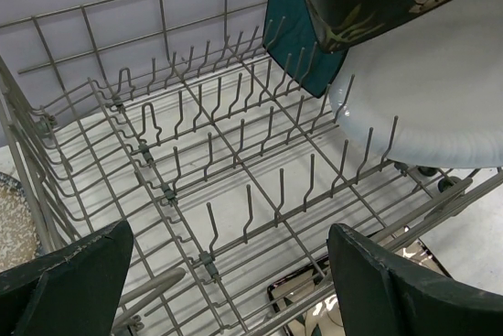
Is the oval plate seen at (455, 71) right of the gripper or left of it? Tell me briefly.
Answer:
Looks like right.
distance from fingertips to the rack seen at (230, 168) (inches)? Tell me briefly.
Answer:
14.7 inches in a straight line.
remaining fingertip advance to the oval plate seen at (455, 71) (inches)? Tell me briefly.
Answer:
10.8 inches forward.
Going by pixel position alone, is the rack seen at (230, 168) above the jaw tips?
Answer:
Yes.
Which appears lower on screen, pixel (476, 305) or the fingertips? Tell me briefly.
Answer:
Pixel (476, 305) is lower in the frame.
